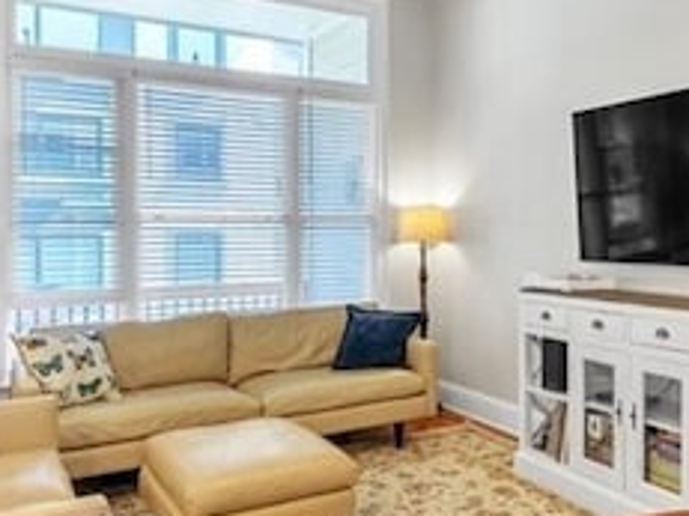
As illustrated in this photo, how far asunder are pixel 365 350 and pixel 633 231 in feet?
5.97

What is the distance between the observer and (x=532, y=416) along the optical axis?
385 cm

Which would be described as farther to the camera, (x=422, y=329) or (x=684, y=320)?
(x=422, y=329)

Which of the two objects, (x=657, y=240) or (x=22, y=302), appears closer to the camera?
(x=657, y=240)

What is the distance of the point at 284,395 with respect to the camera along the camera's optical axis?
420 cm

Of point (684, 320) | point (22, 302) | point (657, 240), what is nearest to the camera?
point (684, 320)

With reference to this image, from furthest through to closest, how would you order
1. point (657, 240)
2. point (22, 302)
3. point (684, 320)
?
1. point (22, 302)
2. point (657, 240)
3. point (684, 320)

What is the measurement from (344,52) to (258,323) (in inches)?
84.9

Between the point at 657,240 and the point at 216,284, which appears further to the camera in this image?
the point at 216,284

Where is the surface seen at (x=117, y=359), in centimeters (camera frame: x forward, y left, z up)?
(434, 117, -53)

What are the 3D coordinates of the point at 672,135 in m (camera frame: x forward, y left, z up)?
(3.28, -1.57, 0.58)

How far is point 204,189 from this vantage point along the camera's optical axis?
16.8 ft

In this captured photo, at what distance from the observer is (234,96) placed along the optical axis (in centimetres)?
517

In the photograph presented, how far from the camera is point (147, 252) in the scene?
4.99m

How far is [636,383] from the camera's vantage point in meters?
3.15

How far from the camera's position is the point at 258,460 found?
3.00m

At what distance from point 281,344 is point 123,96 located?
1.82 m

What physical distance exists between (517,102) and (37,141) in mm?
2888

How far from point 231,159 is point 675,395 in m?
3.30

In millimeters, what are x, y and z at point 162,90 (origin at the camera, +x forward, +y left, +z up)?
(4961, 1098, 1083)

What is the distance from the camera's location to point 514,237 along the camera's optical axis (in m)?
4.71

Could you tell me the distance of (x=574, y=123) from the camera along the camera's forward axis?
13.0 ft

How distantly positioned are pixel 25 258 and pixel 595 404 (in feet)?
10.8
